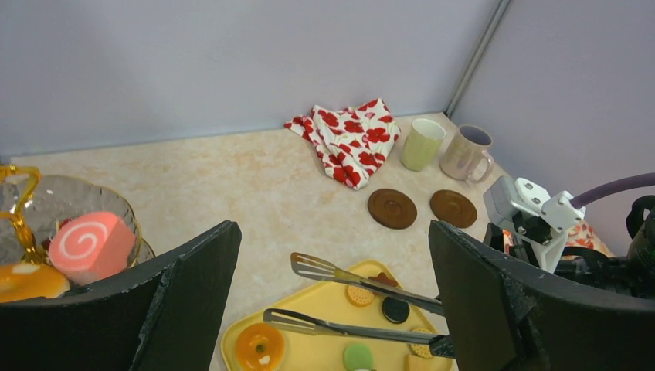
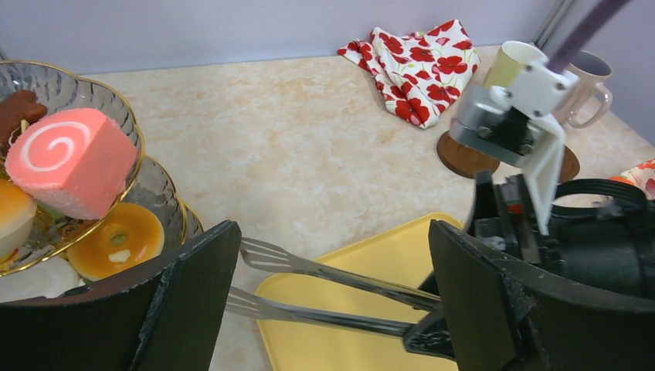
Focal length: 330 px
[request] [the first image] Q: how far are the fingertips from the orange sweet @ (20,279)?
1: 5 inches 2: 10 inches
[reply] 2: 10 inches
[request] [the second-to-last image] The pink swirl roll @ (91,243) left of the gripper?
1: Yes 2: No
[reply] 1: Yes
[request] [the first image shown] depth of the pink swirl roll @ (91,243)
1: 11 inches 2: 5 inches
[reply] 1: 11 inches
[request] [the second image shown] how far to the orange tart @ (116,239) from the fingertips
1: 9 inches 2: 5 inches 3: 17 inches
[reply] 1: 9 inches
